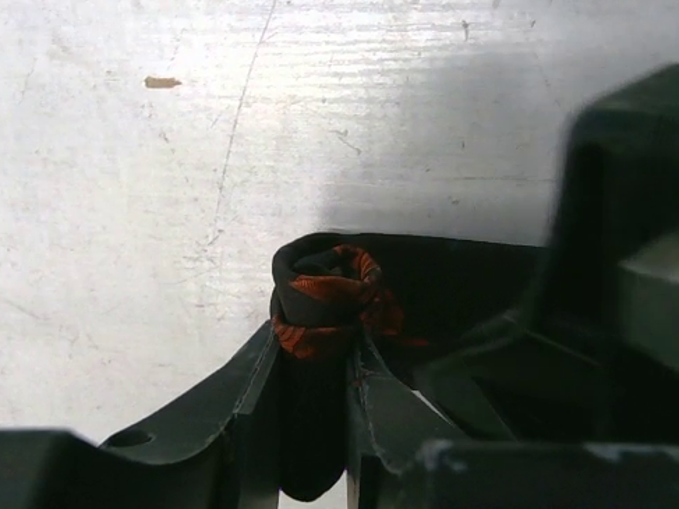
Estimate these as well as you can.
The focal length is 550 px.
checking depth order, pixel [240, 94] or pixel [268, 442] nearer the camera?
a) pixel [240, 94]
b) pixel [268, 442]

b

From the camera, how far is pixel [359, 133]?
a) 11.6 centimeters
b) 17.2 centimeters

b

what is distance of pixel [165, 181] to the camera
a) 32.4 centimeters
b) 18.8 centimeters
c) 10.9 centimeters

b

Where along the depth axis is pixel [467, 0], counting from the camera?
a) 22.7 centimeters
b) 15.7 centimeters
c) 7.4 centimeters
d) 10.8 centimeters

b

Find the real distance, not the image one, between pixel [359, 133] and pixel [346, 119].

0.6 centimeters

